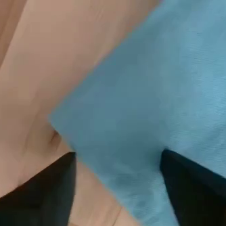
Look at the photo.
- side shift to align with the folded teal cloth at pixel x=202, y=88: Right by 0.034 m.
